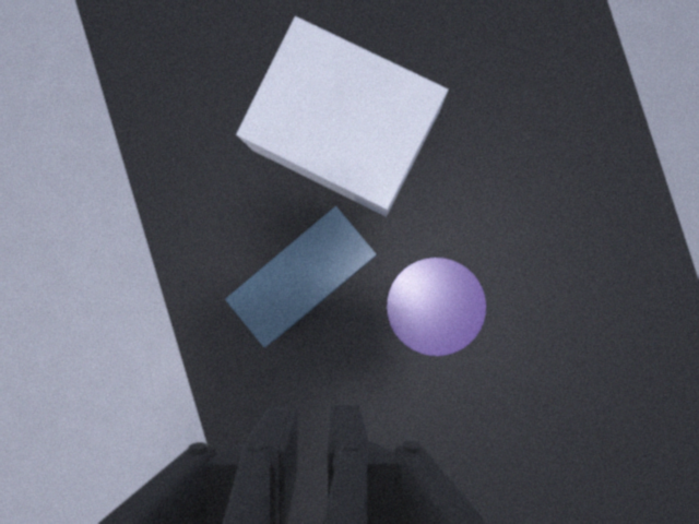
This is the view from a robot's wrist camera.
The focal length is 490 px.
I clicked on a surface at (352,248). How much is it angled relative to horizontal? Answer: 0°
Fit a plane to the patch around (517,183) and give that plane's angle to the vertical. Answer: 90°
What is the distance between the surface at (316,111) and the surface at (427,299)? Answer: 21 centimetres
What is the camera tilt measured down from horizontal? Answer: 87°
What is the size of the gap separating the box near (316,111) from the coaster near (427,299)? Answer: 6 centimetres
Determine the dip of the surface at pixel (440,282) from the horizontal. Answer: 0°
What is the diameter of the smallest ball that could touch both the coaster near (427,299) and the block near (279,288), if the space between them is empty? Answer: 3 centimetres
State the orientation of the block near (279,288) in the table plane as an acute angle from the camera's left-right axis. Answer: 40°
